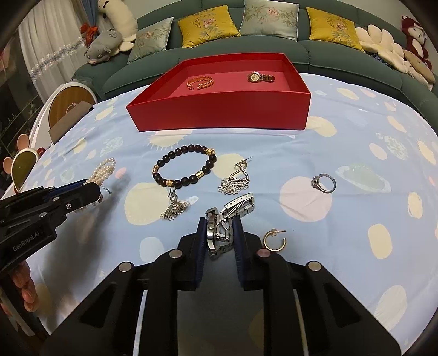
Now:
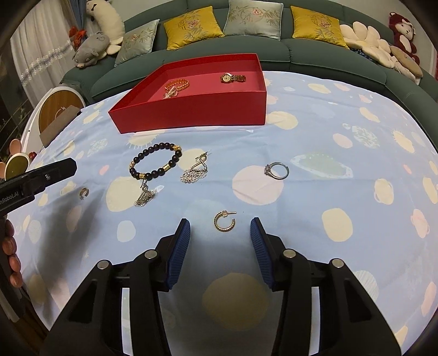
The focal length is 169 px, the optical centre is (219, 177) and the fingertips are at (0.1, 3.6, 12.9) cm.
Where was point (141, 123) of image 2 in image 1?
[163, 121]
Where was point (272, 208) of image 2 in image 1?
[322, 225]
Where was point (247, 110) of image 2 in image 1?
[287, 112]
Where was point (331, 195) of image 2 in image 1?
[374, 211]
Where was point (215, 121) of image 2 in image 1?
[249, 123]
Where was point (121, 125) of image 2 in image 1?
[140, 122]
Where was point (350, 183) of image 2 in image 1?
[388, 197]
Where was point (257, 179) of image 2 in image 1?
[305, 193]
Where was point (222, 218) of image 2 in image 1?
[271, 238]
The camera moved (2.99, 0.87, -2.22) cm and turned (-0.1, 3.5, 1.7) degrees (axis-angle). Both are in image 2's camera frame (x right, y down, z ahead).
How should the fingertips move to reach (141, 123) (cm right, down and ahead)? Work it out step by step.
Same point in image 1: (163, 121)
Lens distortion: too large to triangulate
Estimated depth ≈ 22.9 cm
Right of the camera ≈ -11.9 cm
Down from the camera ≈ -8.2 cm
Offset = (right, down, depth) − fingertips = (-11.9, -8.2, 22.9) − (0.1, 3.6, 12.9) = (-12.0, -11.8, 10.0) cm
Would closing now pinch that exact spot? no
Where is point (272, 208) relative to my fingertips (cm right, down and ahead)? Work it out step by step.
Same point in image 1: (322, 225)
Lens distortion: too large to triangulate
Estimated depth ≈ 13.7 cm
Right of the camera ≈ 4.6 cm
Down from the camera ≈ 2.6 cm
Offset = (right, down, depth) − fingertips = (4.6, 2.6, 13.7) − (0.1, 3.6, 12.9) = (4.5, -1.0, 0.8) cm
Would closing now pinch that exact spot? maybe
